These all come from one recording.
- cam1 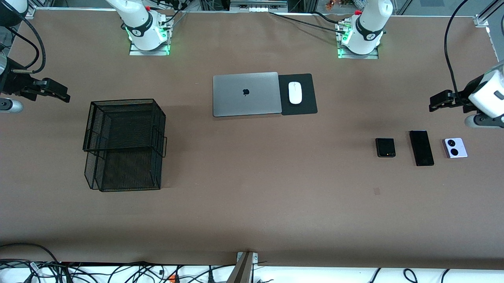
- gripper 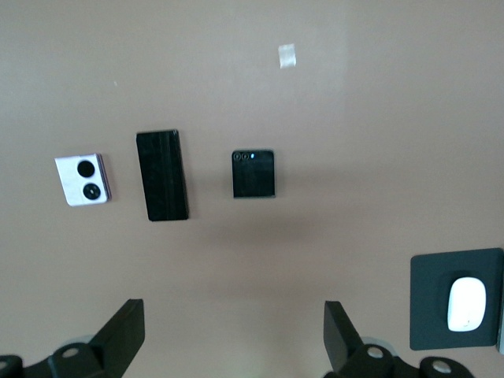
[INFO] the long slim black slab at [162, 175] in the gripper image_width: 7cm
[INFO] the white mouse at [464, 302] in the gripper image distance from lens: 55cm
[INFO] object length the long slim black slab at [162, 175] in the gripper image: 15cm
